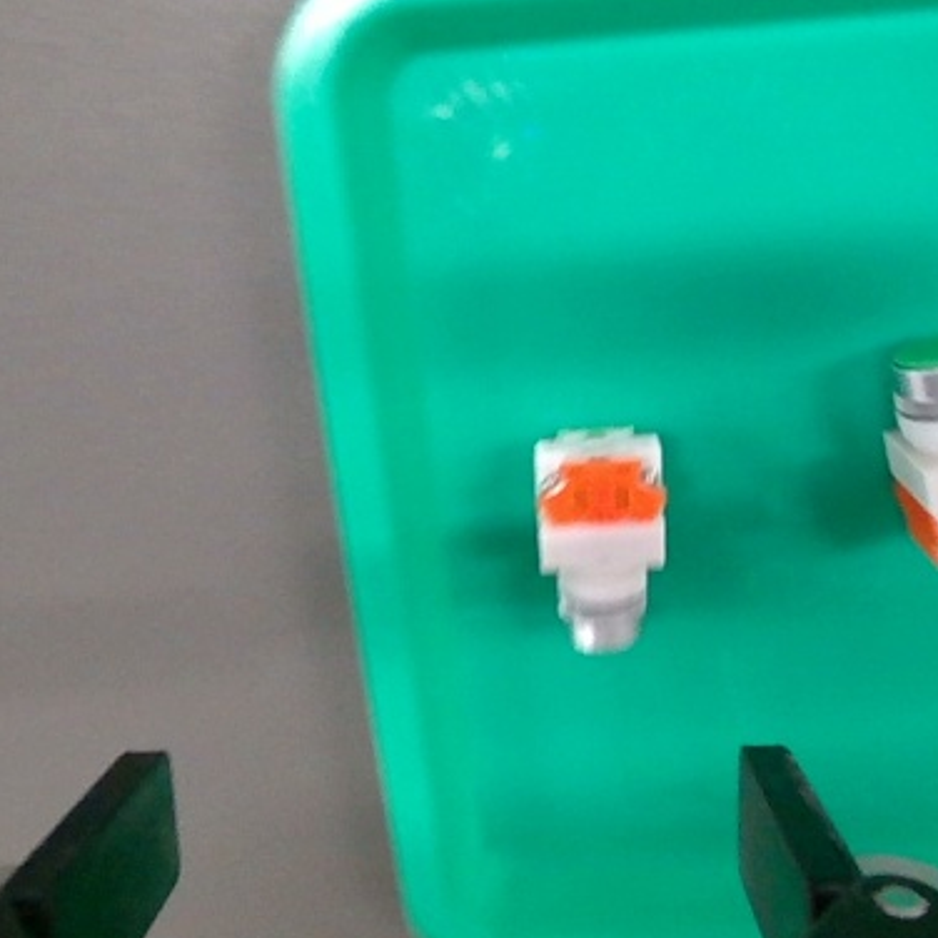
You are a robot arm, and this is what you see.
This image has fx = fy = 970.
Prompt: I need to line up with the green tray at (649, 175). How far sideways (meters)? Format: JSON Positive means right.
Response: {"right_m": 0.046}

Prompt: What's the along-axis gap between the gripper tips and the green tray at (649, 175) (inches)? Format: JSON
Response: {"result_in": 4.8}

